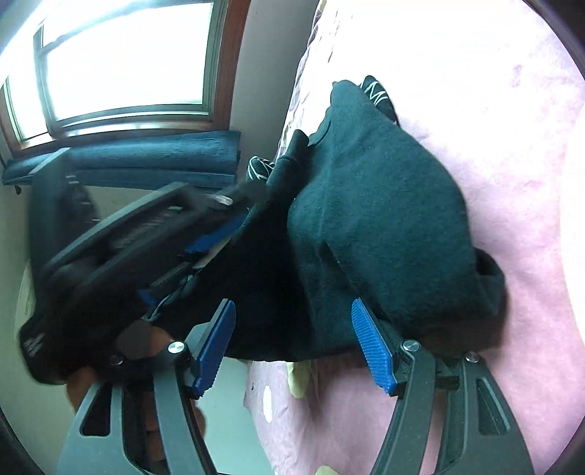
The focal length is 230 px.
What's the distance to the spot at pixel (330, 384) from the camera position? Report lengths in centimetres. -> ~20.2 centimetres
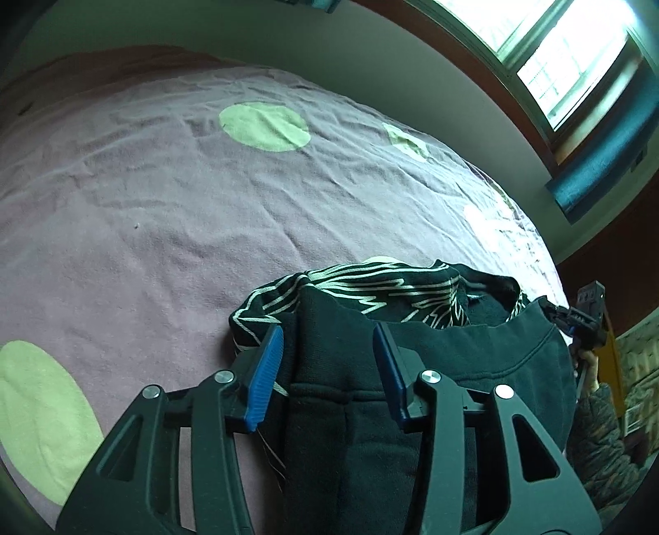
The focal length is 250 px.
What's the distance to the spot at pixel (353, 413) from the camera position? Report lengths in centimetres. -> ~11.3 centimetres
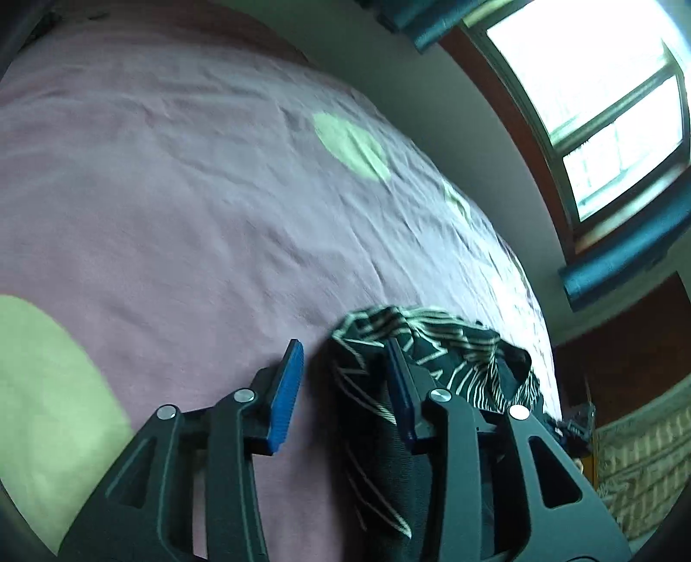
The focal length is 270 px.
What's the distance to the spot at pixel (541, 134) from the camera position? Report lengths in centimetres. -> ~55.9 centimetres
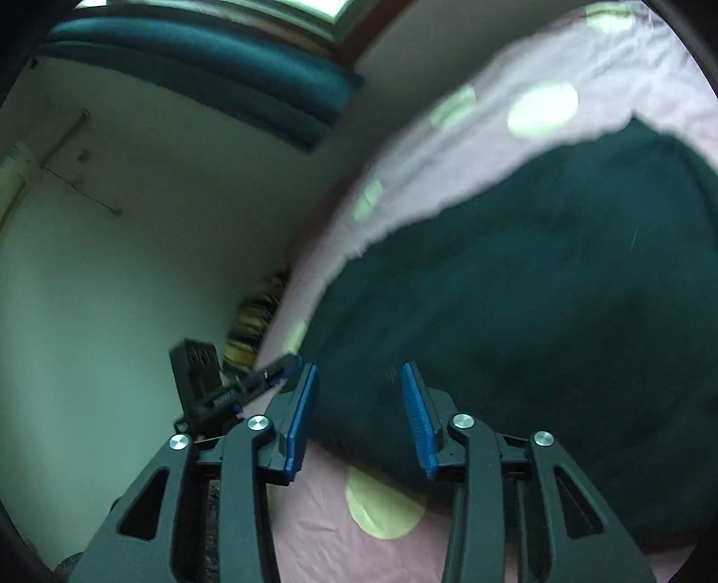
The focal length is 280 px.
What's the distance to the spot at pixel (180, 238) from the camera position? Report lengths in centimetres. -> ~102.3 centimetres
